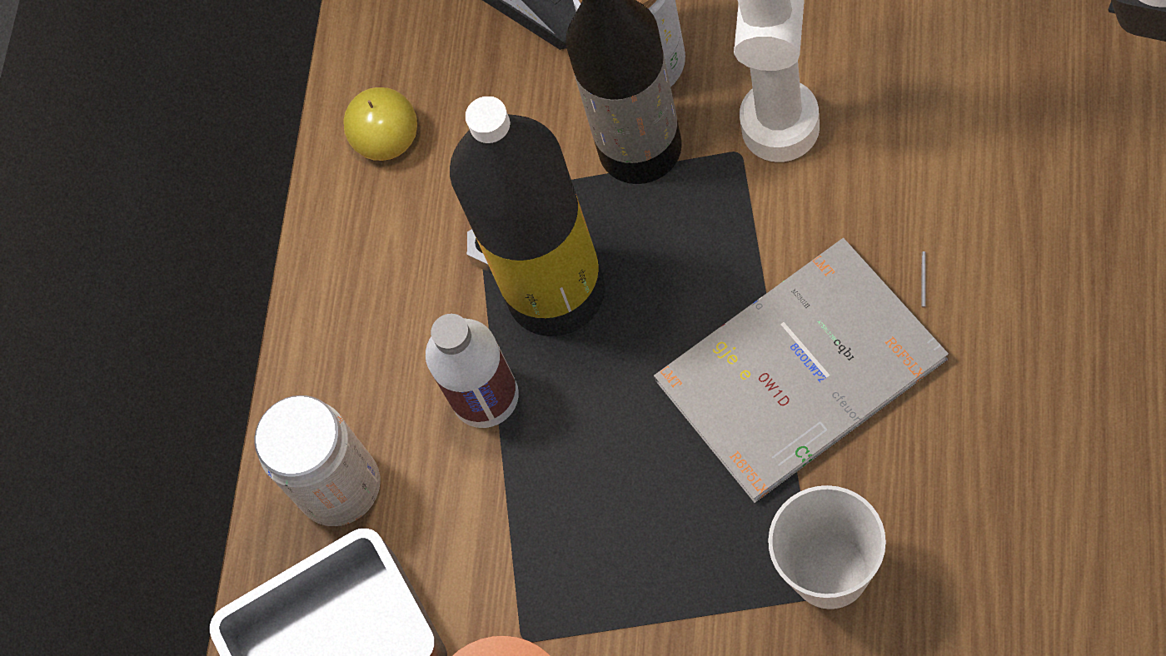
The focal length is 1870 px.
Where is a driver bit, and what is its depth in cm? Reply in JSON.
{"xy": [923, 279], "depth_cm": 158.7}
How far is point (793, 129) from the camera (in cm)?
162.6
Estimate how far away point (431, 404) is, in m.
1.61
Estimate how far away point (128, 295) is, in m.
1.79
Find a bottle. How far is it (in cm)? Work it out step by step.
Location: (471, 371)
Edge pixels: (439, 387), (500, 352)
Size in pixels = sqrt((500 - 439)^2 + (387 - 352)^2) = 70 px
Actual size ≈ 5.7 cm
Distance = focal length * actual size / size in pixels = 1870 * 5.7 / 70 = 152.3 cm
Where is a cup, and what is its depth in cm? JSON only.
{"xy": [827, 544], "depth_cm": 150.7}
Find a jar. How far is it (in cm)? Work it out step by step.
Location: (316, 460)
Edge pixels: (284, 492), (350, 429)
Size in pixels = sqrt((350 - 284)^2 + (492 - 429)^2) = 91 px
Actual size ≈ 7.2 cm
Distance = focal length * actual size / size in pixels = 1870 * 7.2 / 91 = 148.0 cm
